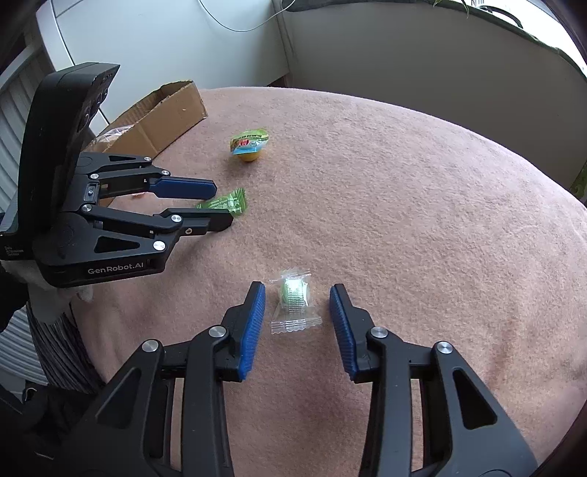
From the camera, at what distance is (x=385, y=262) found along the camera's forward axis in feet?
0.429

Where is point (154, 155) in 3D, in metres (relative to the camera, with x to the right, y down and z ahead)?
(-0.196, -0.106, 0.257)

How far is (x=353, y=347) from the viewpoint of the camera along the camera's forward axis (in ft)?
0.228

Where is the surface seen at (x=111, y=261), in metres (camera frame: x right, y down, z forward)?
(-0.088, 0.014, 0.081)

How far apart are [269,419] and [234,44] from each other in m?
0.751

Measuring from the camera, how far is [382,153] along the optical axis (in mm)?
182

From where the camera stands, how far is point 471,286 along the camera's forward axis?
0.108 m

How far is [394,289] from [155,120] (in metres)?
0.321

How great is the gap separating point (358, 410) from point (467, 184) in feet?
0.604

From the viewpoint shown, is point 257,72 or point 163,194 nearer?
point 163,194

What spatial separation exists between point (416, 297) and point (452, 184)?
10.4 cm

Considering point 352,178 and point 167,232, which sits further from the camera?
point 352,178

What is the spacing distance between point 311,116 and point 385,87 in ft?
1.660

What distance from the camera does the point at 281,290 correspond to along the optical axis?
13.1 centimetres

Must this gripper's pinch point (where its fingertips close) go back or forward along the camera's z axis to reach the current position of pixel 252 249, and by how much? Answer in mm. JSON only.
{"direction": "forward", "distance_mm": 23}

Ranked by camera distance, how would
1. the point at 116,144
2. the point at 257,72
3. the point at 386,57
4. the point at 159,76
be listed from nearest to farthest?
the point at 116,144 → the point at 159,76 → the point at 386,57 → the point at 257,72

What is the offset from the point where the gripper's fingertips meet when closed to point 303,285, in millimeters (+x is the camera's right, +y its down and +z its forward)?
(4, -5, 0)

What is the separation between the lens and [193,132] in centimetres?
27.3

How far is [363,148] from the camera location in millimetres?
189

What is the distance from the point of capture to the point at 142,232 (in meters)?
0.109

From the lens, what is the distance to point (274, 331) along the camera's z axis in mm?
119

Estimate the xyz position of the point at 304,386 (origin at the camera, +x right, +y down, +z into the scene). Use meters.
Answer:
(0.005, 0.082, 0.099)

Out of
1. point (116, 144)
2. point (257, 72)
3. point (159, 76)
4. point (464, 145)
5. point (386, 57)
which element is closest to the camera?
point (464, 145)

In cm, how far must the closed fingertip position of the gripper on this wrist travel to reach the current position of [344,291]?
3.3

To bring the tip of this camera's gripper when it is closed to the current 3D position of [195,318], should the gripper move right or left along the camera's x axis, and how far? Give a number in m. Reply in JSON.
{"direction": "left", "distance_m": 0.066}

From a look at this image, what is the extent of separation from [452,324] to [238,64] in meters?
0.730

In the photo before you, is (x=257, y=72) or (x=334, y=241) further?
(x=257, y=72)
